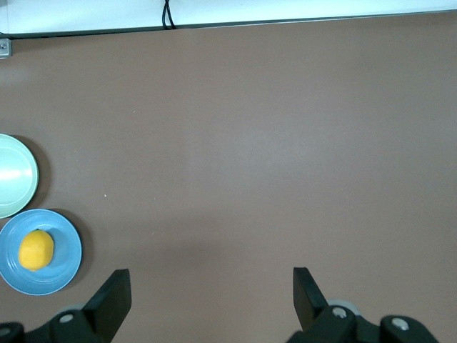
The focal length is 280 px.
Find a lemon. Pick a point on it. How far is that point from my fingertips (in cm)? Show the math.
Where the fingertips would meet: pixel (212, 273), depth ≈ 16.4 cm
Lemon: pixel (36, 250), depth ≈ 59.8 cm
Forward = object depth - fingertip depth = 59.8 - 16.4 = 43.4 cm
Right of the fingertips ≈ -41.4 cm
Down from the fingertips ≈ 11.0 cm
Distance = sqrt(forward^2 + right^2 + down^2) = sqrt(43.4^2 + (-41.4)^2 + 11.0^2) = 61.0 cm
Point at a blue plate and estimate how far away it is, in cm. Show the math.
Pixel: (66, 266)
Opposite edges: (41, 209), (41, 295)
Span in the image = 295 - 209 = 86 px
Real span ≈ 19.7 cm
Distance = focal length * real span / span in the image = 280 * 19.7 / 86 = 64.1 cm
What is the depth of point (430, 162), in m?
0.644
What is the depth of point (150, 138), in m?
0.653
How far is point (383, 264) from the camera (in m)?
0.645
